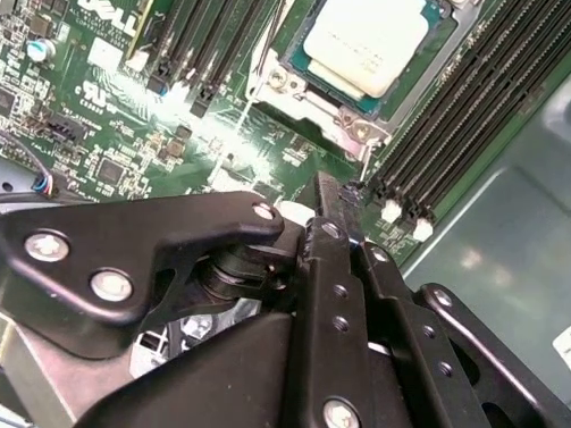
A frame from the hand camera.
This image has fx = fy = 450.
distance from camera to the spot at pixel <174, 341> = 20.2 centimetres
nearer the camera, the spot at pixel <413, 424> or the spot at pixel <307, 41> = The spot at pixel <413, 424>
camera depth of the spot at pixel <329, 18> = 18.9 centimetres
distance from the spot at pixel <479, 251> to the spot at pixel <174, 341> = 14.6 centimetres
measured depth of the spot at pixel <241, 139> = 22.4 centimetres
